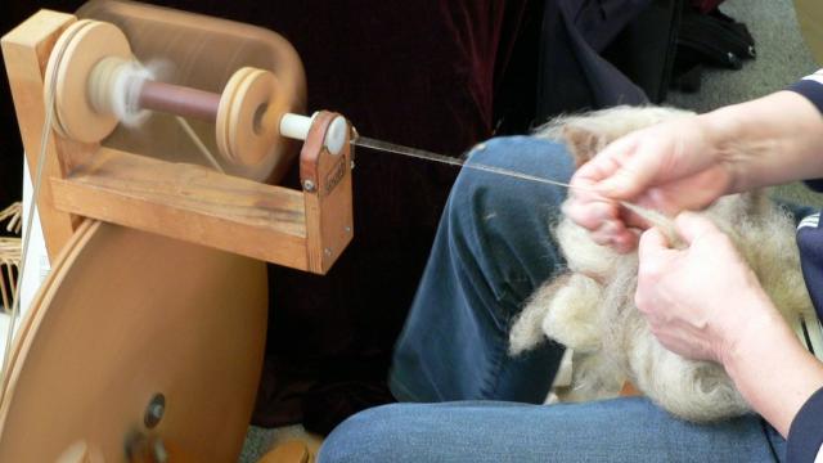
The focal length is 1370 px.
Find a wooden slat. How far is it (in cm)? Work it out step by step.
Position in the image: (188, 205)
Endpoints: (52, 179), (304, 230)
Span in the image = sqrt((304 - 52)**2 + (230 - 179)**2) = 257 px
Physical span ~ 20.4 cm
Distance from the camera = focal length * physical span / span in the image = 1370 * 20.4 / 257 = 108.7 cm
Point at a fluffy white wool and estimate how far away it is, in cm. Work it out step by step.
Position in the image: (612, 288)
Endpoints: (635, 386), (674, 111)
Span in the image = sqrt((674 - 635)**2 + (386 - 111)**2) = 278 px
Physical span ~ 25.4 cm
Distance from the camera = focal length * physical span / span in the image = 1370 * 25.4 / 278 = 125.2 cm
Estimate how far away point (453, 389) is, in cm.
148.6
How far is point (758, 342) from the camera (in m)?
1.080
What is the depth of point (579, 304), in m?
1.287
